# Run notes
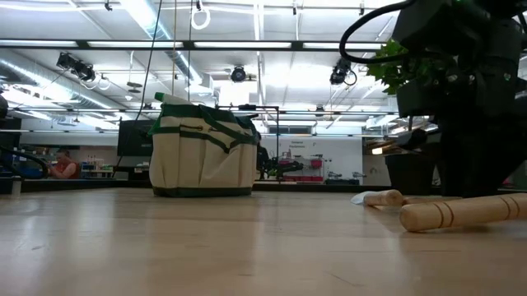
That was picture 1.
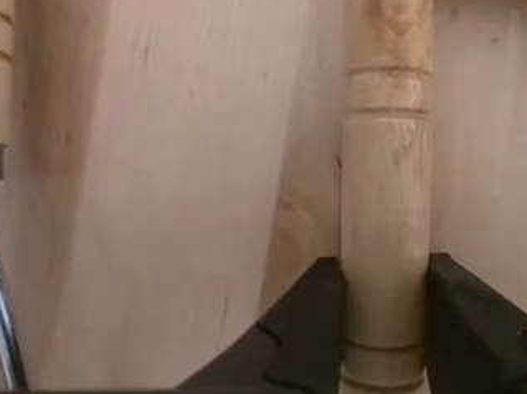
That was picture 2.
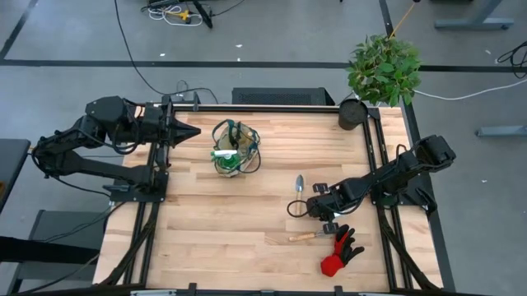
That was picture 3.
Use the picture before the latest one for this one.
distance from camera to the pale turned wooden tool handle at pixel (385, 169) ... 9.2cm.
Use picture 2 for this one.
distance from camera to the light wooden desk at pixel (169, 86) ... 11.2cm.
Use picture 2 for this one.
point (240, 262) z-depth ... 11.3cm.
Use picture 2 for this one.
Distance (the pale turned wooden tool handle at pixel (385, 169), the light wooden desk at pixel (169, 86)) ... 4.9cm.
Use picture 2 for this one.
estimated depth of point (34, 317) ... 12.2cm.
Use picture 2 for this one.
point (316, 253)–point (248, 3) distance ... 5.2cm.
